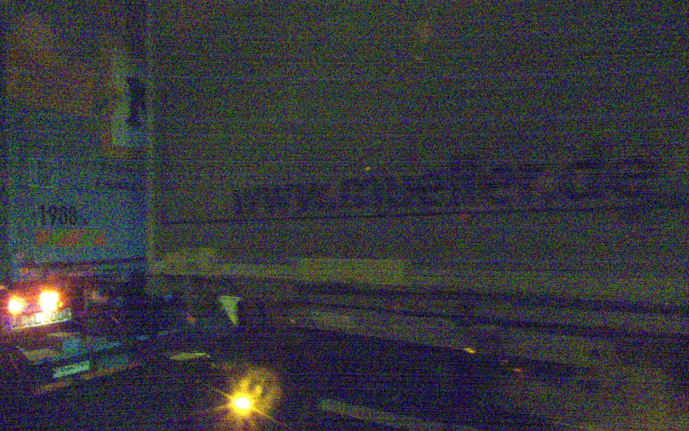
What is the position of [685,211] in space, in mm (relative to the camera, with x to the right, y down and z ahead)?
(891, -9, 1200)

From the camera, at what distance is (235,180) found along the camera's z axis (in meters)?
2.05

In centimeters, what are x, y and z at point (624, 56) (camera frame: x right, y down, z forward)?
(76, -42, 126)

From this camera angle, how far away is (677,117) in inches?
47.1

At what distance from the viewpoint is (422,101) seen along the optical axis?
153 cm

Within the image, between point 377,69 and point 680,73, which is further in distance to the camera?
point 377,69

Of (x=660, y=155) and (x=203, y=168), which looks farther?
(x=203, y=168)

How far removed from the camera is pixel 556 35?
1.31 metres

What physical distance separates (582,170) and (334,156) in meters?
0.80

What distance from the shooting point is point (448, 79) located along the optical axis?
1.48 meters

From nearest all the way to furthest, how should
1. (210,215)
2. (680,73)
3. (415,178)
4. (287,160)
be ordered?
(680,73) < (415,178) < (287,160) < (210,215)

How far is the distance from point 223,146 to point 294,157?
1.60 feet

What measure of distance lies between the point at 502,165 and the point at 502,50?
332mm

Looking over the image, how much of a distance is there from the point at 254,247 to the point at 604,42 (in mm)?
1444

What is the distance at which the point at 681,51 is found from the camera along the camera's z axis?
1181 millimetres

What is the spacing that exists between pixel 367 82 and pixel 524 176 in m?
0.63

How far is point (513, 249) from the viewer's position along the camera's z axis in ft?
4.42

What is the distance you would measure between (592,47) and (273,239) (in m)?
1.29

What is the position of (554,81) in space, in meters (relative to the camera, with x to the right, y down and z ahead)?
(0.61, -0.37, 1.33)

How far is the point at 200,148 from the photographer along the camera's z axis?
7.00 ft

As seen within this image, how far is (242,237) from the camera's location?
2004 millimetres

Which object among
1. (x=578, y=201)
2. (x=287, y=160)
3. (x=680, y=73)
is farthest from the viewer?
(x=287, y=160)

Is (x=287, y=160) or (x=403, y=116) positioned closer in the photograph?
(x=403, y=116)
